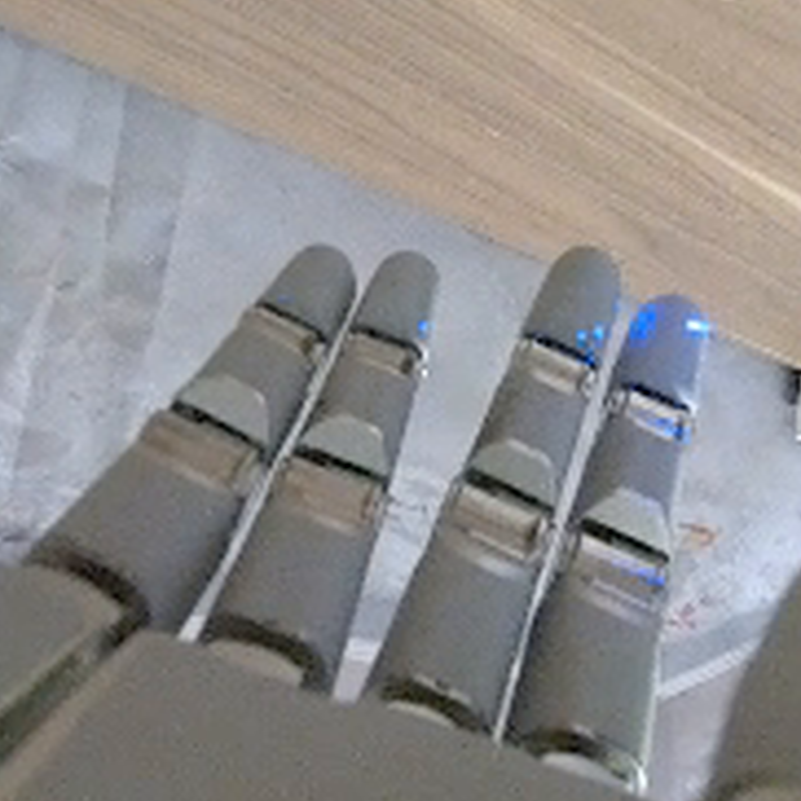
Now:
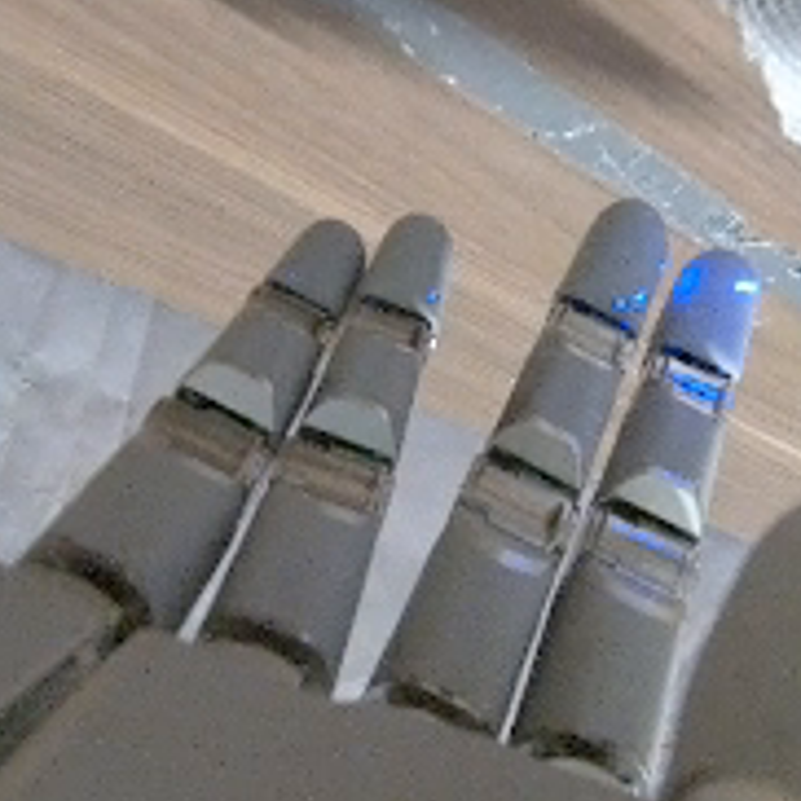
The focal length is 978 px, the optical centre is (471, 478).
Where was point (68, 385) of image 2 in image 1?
[50, 168]
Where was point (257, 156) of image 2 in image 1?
out of view
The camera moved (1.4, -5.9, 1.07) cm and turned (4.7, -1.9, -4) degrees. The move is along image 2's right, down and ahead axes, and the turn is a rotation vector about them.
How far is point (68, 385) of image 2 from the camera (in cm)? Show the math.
In image 1: (50, 168)
Lens distortion: small, but non-square pixels can throw off triangulation
Depth by eye ≈ 39.5 cm
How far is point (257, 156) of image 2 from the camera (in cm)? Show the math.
In image 1: out of view, so can't triangulate
Depth by eye ≈ 25.3 cm
